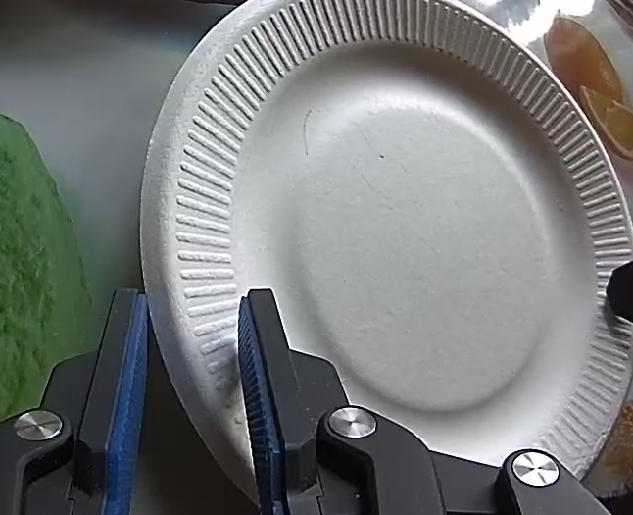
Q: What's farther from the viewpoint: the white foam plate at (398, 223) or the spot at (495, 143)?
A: spot at (495, 143)
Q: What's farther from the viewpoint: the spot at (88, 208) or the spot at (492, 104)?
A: spot at (492, 104)
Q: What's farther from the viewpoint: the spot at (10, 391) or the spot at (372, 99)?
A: spot at (372, 99)
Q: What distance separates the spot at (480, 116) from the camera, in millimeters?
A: 200
